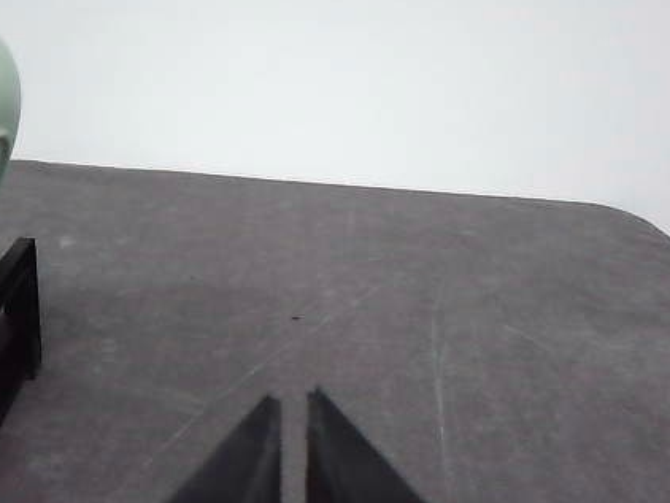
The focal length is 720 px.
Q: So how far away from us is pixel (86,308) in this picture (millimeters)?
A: 455 mm.
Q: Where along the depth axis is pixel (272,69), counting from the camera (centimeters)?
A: 70.4 cm.
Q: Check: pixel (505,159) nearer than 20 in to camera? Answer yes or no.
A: No.
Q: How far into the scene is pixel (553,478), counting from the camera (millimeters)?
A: 363 mm.
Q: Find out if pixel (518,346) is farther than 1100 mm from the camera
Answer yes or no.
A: No.
